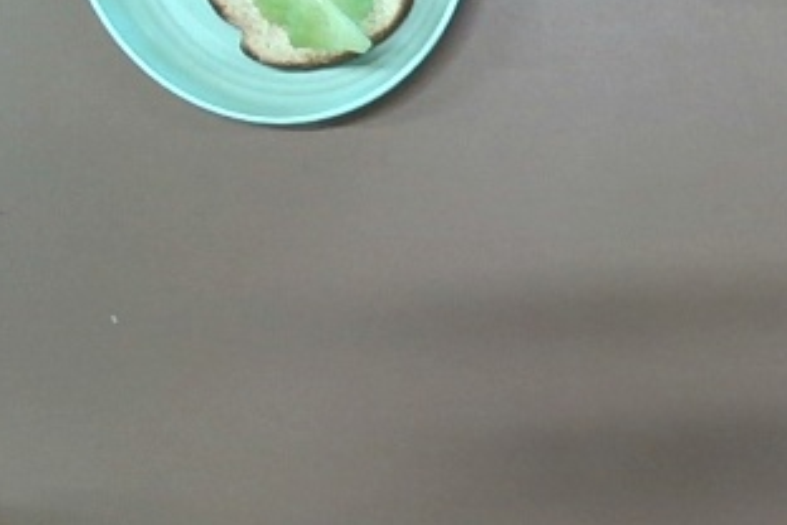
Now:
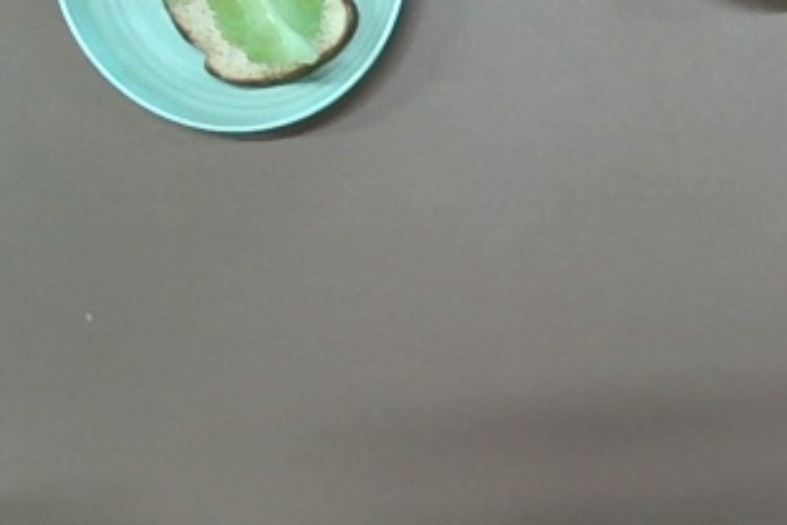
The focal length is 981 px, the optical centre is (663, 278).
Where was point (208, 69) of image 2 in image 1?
[244, 49]
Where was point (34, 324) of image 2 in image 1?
[54, 325]
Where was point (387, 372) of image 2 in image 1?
[439, 391]
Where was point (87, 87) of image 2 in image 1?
[109, 64]
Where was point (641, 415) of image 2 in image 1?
[719, 448]
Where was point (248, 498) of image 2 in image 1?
[286, 520]
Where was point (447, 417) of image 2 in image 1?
[505, 442]
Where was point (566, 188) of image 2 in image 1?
[645, 194]
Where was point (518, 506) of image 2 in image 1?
out of view
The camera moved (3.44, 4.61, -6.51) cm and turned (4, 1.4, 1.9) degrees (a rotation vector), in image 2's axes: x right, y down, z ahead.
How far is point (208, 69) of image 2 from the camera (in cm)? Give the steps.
Same point in image 1: (244, 49)
Lens distortion: small
With the camera's turn undone = (244, 49) rotated by (-4, -1.4, -1.9) degrees = (215, 132)
Parallax in y = 132 − 69 = 63 px
Pixels from centre = 132 − 278 = -146 px
Depth = (focal length × move down − pixels from centre × move ahead) ÷ parallax = (981 × 4.61 − (-146) × (-6.51)) ÷ 63 = (4522.41 − 950.46) ÷ 63 = 3571.95 ÷ 63 = 56.7 cm
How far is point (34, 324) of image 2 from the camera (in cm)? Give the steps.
Same point in image 1: (54, 325)
Lens distortion: too large to triangulate
Depth ≈ 58.9 cm
